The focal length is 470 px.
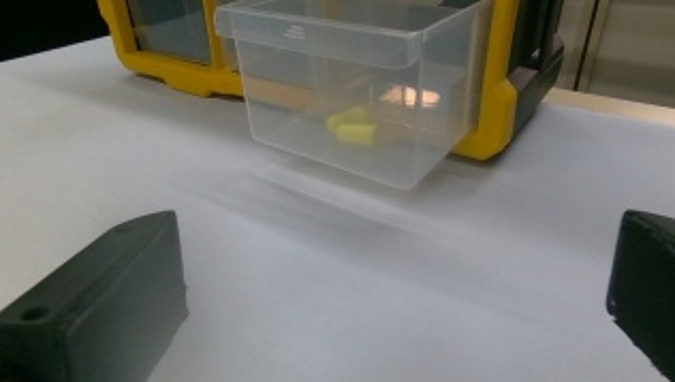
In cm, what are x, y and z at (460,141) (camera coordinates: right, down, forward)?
(7.8, -3.1, 29.1)

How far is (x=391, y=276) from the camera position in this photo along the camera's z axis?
8.44 inches

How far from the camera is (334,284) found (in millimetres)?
212

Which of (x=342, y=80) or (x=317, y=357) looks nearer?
(x=317, y=357)

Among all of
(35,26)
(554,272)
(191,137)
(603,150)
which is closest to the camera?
(554,272)

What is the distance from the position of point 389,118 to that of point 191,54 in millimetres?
274

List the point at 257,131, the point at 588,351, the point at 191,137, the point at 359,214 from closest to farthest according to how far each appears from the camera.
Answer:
the point at 588,351 < the point at 359,214 < the point at 257,131 < the point at 191,137

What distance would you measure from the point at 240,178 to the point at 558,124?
0.786 feet

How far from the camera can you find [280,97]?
0.256 metres

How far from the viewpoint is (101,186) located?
0.963ft

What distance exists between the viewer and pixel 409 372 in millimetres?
171

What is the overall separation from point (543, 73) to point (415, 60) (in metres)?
0.173

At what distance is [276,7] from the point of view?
0.910ft

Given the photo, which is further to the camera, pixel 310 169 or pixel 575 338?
pixel 310 169

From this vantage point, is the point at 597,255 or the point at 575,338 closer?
the point at 575,338

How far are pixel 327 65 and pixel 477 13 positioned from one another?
82mm

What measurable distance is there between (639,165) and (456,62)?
155 mm

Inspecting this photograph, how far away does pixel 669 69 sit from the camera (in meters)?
1.245

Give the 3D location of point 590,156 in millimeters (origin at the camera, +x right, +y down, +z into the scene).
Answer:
(169, -23, 303)

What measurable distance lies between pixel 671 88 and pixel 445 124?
53.85 inches

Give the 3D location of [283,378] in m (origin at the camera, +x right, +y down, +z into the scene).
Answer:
(-0.020, 0.070, 0.171)

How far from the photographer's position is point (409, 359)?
0.176 meters

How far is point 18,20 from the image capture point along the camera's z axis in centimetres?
79.4
